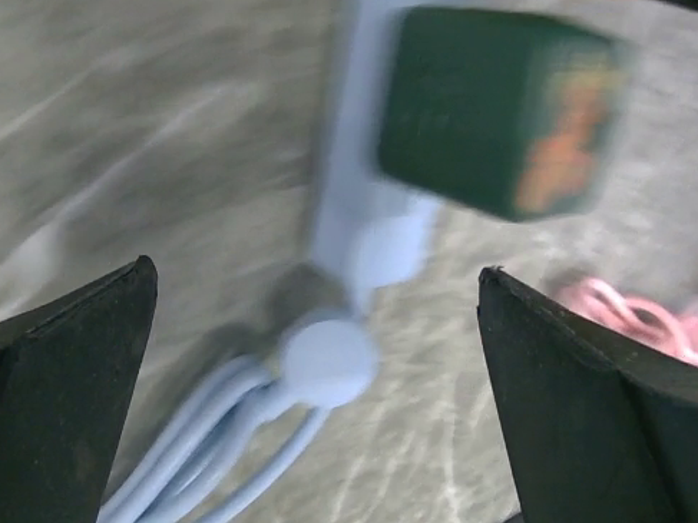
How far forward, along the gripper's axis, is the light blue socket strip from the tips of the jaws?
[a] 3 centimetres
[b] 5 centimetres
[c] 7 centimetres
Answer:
b
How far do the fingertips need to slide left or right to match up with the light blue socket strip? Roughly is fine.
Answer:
right: 2 centimetres
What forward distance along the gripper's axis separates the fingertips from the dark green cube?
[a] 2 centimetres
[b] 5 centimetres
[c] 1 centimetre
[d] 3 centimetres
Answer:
d
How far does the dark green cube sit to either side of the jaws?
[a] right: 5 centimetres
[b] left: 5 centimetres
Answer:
a
